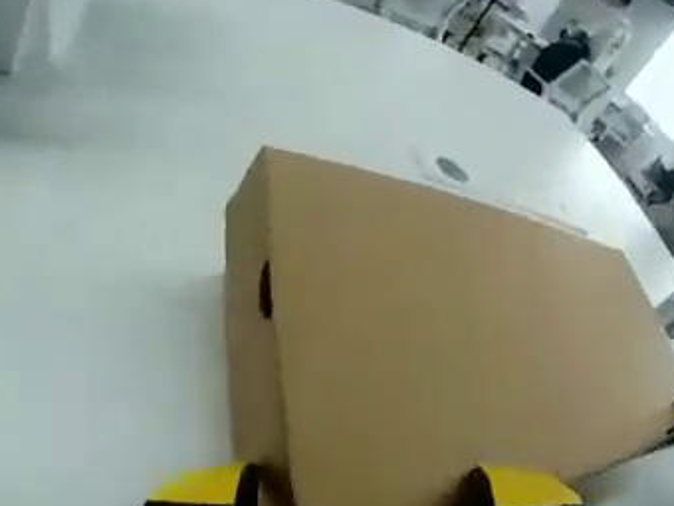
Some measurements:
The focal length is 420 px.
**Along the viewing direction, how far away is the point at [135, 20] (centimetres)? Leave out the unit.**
42.0

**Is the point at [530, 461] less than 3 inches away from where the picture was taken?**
No.

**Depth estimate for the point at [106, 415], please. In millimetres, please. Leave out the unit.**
161

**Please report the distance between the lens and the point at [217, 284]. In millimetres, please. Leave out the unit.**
234

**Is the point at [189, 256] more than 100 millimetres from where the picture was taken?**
Yes.

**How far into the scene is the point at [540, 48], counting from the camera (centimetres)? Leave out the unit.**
305.0

